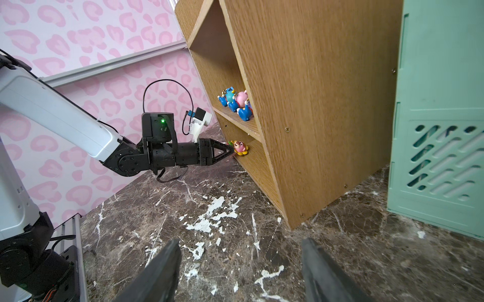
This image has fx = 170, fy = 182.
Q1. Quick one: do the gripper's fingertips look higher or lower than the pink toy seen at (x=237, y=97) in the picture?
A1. lower

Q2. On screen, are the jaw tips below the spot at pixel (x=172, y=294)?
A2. nope

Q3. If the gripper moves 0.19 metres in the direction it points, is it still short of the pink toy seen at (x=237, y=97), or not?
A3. yep

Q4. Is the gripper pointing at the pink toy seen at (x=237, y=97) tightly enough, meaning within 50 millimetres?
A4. yep

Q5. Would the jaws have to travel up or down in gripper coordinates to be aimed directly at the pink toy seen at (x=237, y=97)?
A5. up

